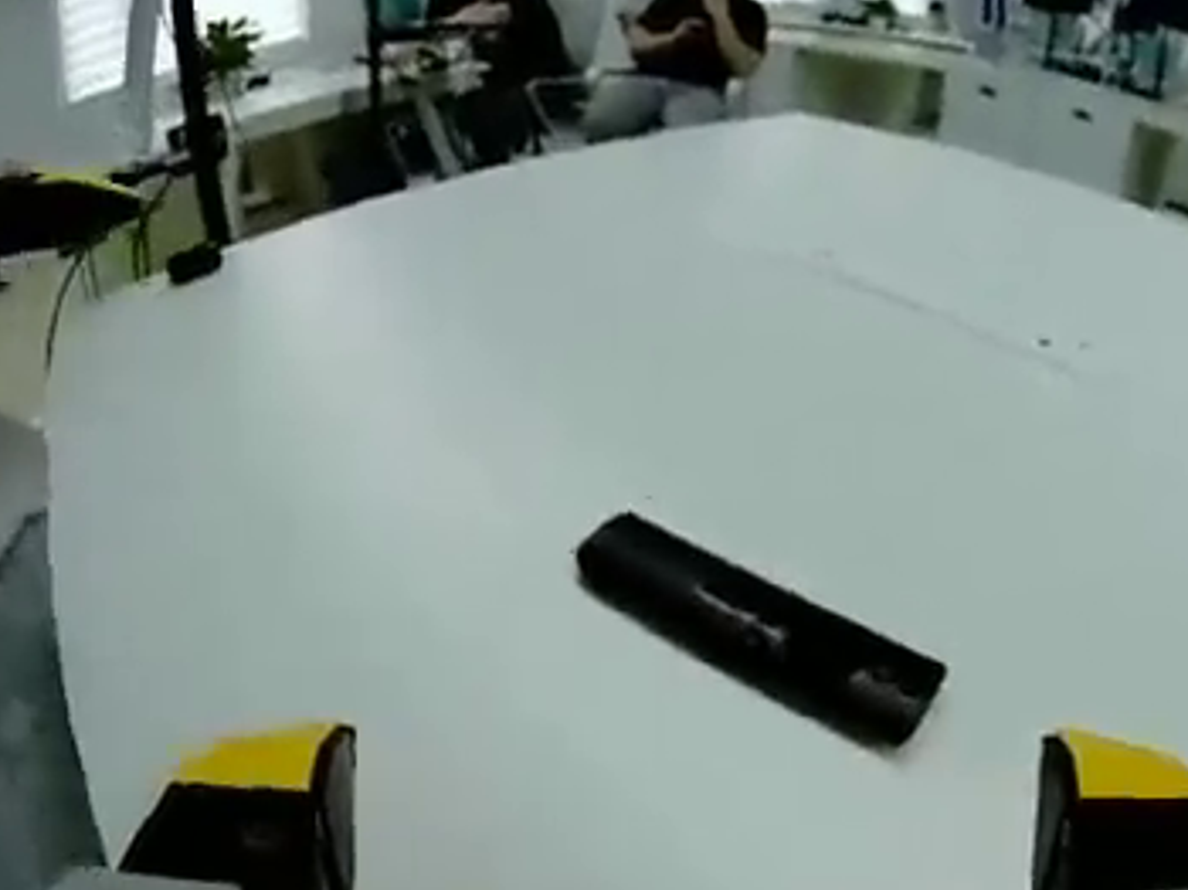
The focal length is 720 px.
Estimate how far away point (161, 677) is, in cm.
22.0
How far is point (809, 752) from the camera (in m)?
0.221
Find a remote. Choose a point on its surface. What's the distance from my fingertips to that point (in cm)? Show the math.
Where the fingertips would meet: pixel (748, 683), depth ≈ 12.8 cm
Remote: pixel (758, 630), depth ≈ 25.0 cm
Forward = object depth − fingertip depth = 25.0 − 12.8 = 12.2 cm
Right of the fingertips ≈ 1.4 cm
Down from the fingertips ≈ 3.2 cm
Distance = √(forward² + right² + down²) = √(12.2² + 1.4² + 3.2²) = 12.7 cm
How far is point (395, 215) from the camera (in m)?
0.709
